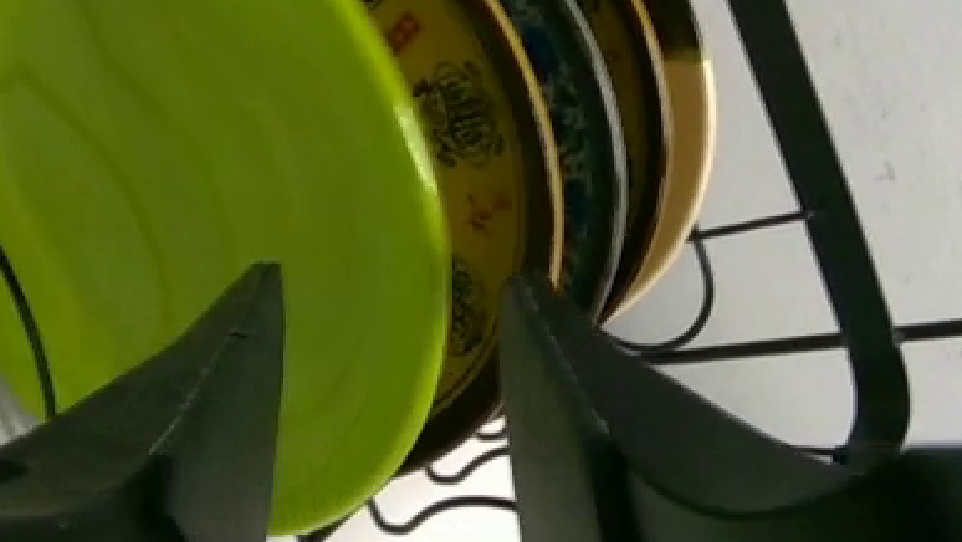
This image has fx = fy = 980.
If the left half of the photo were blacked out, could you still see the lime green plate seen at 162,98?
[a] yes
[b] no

[b] no

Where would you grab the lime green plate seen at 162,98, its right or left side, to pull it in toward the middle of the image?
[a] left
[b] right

[b] right

